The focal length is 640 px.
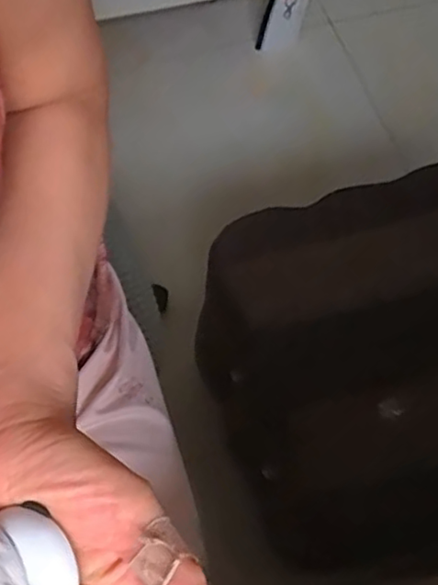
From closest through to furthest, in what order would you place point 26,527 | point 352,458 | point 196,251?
1. point 26,527
2. point 352,458
3. point 196,251

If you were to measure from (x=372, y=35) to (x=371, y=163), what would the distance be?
276 mm

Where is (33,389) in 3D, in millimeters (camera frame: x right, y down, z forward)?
(-75, 40, 255)

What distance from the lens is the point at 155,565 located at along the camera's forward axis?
8.47 inches

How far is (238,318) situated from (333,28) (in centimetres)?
90.5

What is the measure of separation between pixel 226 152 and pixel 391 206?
0.658 m

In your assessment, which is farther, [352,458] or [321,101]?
[321,101]

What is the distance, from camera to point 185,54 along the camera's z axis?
134.4cm

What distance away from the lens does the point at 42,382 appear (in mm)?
260

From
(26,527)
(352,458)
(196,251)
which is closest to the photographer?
(26,527)

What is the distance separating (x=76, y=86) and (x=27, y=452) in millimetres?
192

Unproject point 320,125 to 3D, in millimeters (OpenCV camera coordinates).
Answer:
(205, -342, 1362)

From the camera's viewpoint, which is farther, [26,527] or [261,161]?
[261,161]

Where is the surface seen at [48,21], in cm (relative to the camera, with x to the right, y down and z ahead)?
(-7.9, -12.4, 29.6)

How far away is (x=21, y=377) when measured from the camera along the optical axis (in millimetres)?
257

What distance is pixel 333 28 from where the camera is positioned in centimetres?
139.3

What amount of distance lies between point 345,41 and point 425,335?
2.849 feet

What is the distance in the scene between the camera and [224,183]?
1326mm

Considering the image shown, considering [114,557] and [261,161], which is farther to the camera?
[261,161]

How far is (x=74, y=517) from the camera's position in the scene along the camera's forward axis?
0.743ft

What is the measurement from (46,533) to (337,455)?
496 millimetres

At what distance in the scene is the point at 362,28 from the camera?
1.335 m

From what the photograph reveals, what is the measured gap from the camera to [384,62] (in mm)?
1370
